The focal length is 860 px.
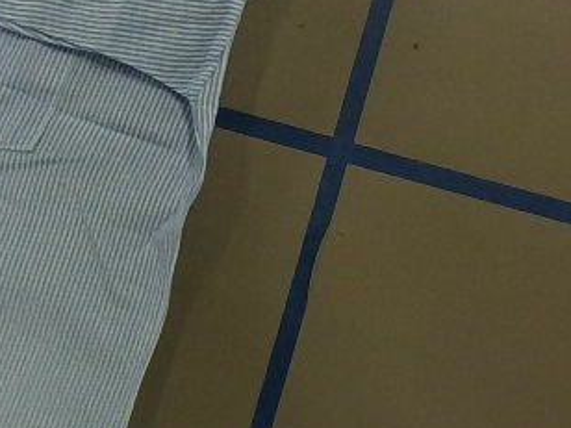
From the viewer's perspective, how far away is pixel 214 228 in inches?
15.90

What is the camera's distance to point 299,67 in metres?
0.401

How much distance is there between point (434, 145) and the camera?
1.326ft

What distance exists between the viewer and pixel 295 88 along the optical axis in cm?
40.1

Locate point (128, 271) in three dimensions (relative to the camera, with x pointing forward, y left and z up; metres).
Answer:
(0.402, 0.073, -0.027)

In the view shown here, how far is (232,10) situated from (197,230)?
10.4 cm

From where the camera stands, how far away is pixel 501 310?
0.409 metres

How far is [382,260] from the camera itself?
0.407 m

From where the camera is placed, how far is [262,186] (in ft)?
1.323

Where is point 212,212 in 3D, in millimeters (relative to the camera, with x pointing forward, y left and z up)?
(403, 35, 1)

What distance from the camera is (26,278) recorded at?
396 millimetres

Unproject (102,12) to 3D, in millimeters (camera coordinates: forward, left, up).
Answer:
(390, 85, 94)

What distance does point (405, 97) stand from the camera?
40.3 cm

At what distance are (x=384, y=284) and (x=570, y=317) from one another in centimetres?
8.7

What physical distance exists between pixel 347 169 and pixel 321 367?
0.094 meters

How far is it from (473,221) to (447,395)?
82mm

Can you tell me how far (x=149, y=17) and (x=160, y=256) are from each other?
0.111 meters
